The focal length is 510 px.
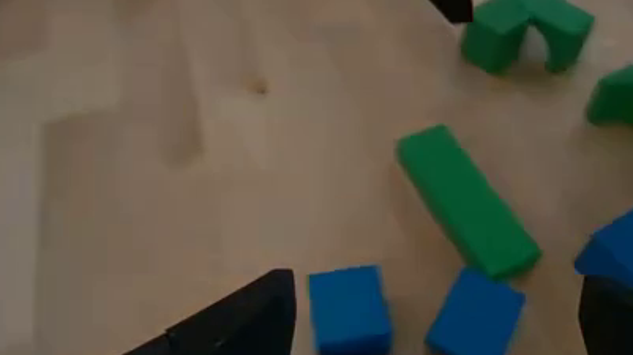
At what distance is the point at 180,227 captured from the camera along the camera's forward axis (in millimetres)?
265

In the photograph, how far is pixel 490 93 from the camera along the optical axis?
30.8 centimetres

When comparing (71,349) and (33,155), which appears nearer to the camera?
(71,349)

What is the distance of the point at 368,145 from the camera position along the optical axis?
0.29 m

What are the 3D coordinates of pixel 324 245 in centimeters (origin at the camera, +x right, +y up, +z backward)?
(0.4, -3.3, -25.1)

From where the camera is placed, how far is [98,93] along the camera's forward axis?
329 millimetres

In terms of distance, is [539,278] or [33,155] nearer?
[539,278]

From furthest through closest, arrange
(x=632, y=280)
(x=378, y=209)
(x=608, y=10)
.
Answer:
1. (x=608, y=10)
2. (x=378, y=209)
3. (x=632, y=280)

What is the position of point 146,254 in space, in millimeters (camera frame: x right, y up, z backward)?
(-80, -37, -257)

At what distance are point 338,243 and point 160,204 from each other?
0.10 metres

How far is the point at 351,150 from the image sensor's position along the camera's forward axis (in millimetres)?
287

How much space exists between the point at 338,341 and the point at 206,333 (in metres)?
0.12

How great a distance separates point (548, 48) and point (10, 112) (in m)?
0.32

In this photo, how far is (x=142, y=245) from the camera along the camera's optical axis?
26.0cm

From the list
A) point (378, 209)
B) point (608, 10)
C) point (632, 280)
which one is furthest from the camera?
point (608, 10)

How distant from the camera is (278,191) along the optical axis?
0.27 metres

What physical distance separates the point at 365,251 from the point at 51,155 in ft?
0.59

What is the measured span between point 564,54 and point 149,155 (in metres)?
0.25

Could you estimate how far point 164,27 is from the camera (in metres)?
0.37

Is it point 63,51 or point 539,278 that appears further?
point 63,51

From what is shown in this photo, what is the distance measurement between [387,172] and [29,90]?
222 millimetres

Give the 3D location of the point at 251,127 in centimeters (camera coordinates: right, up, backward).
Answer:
(-3.6, 2.8, -30.3)

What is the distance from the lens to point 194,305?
0.780 ft
